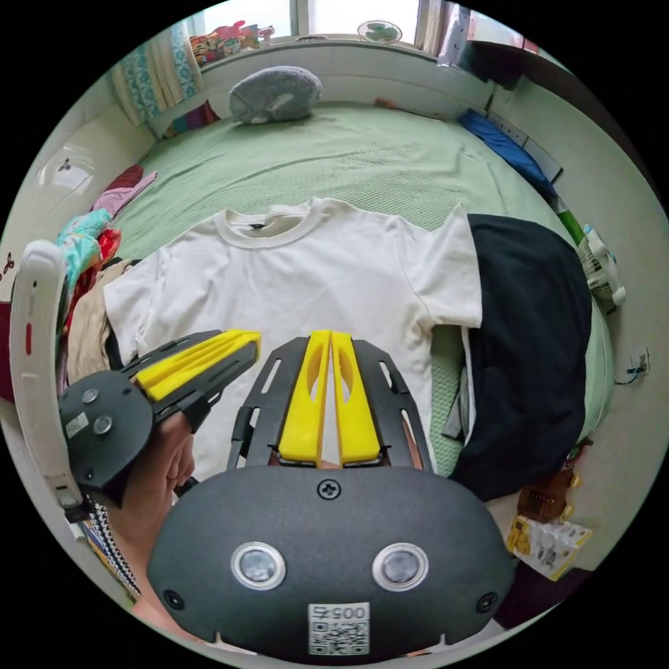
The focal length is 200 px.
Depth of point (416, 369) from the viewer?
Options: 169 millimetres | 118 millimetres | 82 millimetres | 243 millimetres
243 millimetres
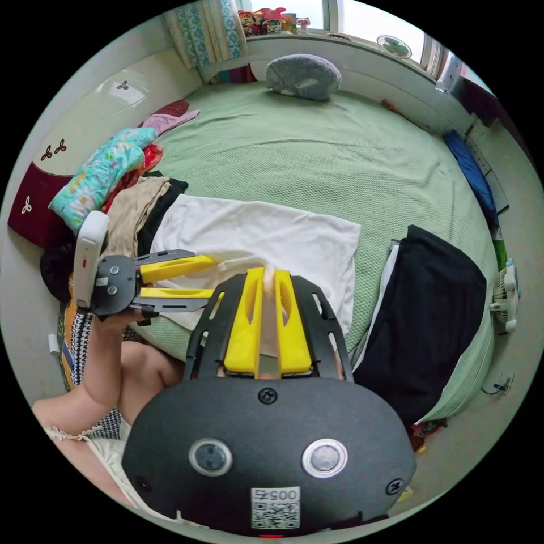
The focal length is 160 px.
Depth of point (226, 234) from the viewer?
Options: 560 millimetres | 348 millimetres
348 millimetres
